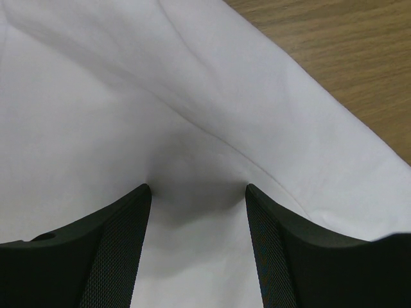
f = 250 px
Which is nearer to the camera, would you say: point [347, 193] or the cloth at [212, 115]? cloth at [212, 115]
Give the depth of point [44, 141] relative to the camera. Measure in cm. 13.5
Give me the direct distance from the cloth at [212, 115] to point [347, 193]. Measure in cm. 12.3
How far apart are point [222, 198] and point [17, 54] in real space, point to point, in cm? 13.7
